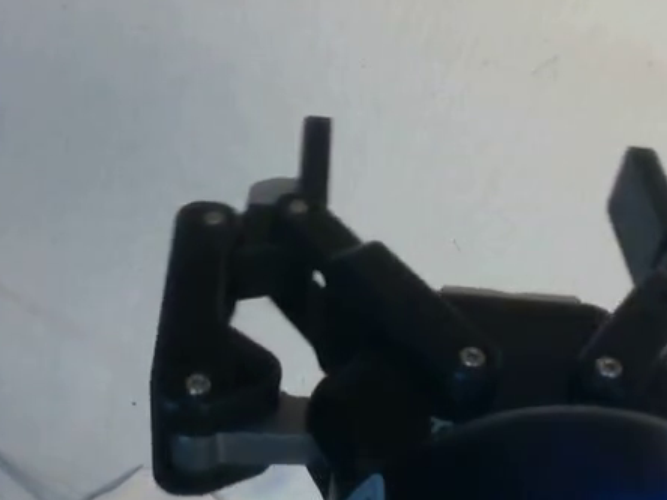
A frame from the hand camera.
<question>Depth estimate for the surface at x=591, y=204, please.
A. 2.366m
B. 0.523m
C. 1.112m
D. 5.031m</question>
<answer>B. 0.523m</answer>
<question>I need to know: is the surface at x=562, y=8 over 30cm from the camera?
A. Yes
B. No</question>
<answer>A. Yes</answer>
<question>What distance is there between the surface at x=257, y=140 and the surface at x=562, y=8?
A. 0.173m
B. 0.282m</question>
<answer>A. 0.173m</answer>
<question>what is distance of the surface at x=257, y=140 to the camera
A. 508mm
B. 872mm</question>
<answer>A. 508mm</answer>
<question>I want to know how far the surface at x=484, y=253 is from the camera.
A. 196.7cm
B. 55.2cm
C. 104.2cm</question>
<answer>B. 55.2cm</answer>
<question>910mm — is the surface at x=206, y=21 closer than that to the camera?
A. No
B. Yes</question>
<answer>B. Yes</answer>
